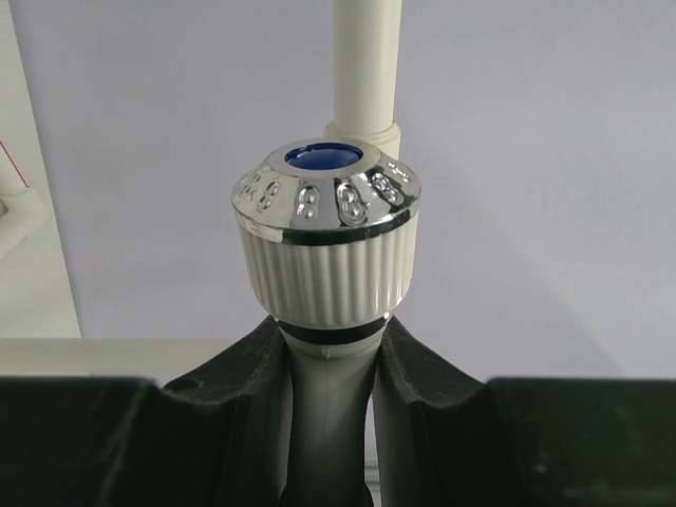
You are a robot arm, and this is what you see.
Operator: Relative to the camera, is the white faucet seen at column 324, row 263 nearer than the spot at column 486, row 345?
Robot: yep
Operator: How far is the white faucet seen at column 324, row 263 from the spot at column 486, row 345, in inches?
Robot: approx 21.4 inches
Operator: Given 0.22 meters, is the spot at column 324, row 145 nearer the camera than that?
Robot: yep
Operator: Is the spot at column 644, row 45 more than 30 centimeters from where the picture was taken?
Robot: yep
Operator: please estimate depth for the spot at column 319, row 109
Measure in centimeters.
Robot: Roughly 47.7 centimeters from the viewpoint.
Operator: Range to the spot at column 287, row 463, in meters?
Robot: About 0.110 meters from the camera.
